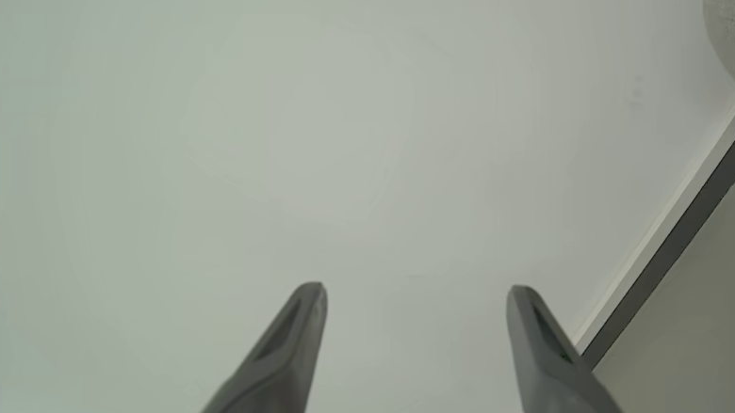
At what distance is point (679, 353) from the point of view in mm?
588

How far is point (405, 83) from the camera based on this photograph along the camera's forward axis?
0.594 m

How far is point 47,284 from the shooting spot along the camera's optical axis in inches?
29.76

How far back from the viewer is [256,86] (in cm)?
61.0

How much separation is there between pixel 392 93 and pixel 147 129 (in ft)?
1.040

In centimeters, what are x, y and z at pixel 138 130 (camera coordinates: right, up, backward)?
(-29.1, 9.5, -64.3)

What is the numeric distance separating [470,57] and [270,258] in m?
0.398

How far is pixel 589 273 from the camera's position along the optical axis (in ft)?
2.255

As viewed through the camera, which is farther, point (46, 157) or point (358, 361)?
point (358, 361)

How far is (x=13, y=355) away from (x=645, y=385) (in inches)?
41.33

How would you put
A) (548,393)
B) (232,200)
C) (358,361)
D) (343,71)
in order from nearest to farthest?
(548,393) < (343,71) < (232,200) < (358,361)

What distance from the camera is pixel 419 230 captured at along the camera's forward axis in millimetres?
677

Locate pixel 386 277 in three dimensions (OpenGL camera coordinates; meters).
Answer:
(0.029, -0.111, -0.715)

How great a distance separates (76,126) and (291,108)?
0.276 metres

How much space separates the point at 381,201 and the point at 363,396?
0.397 meters

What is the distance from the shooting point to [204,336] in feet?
2.583

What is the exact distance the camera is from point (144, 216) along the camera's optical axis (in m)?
0.697

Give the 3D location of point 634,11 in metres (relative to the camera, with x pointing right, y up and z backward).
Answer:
(0.312, 0.230, -0.537)

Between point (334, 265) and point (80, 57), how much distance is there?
0.404 m

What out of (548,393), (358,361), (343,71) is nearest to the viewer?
(548,393)

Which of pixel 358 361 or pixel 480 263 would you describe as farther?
pixel 358 361

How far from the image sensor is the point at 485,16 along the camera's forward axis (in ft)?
1.818
